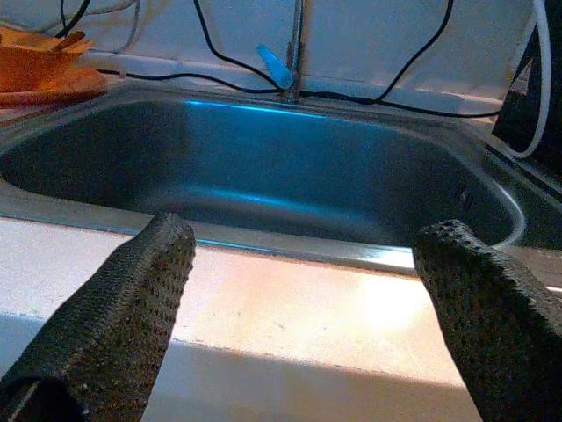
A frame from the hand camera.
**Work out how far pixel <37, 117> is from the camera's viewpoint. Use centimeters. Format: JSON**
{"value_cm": 37.7}

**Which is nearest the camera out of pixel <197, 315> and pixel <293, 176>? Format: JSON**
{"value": "pixel <197, 315>"}

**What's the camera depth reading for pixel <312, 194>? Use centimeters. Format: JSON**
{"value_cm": 56.0}

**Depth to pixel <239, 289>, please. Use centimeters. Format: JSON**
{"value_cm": 16.8}

